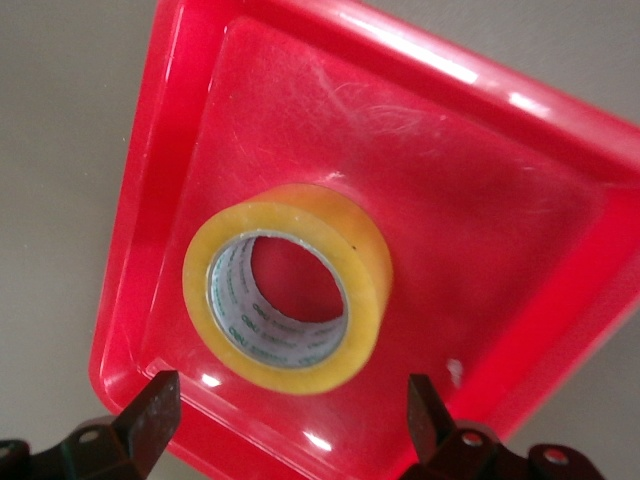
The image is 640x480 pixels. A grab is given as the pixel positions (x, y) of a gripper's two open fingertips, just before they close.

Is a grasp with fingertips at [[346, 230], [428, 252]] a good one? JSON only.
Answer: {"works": false, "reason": "finger_hits_object"}

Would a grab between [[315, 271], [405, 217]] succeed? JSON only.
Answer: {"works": true}

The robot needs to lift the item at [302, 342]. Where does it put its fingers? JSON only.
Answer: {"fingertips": [[211, 207], [264, 254]]}

